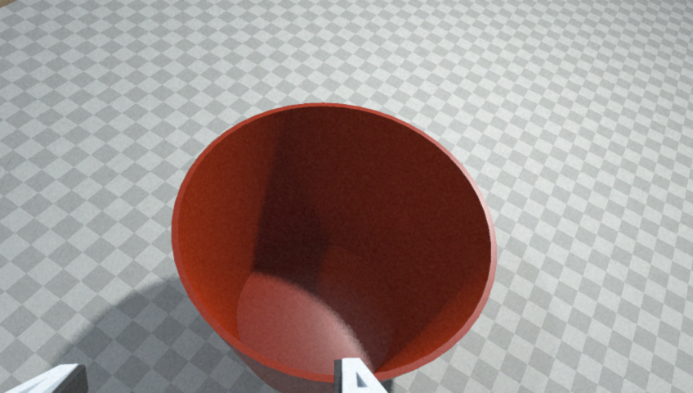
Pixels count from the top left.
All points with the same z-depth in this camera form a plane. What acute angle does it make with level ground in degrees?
37
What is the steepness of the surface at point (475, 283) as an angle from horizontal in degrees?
80
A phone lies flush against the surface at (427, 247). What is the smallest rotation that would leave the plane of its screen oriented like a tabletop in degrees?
80
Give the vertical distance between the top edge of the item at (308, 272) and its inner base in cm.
18.7
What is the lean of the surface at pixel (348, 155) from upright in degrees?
10
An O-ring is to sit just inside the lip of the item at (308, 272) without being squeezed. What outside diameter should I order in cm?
23.8
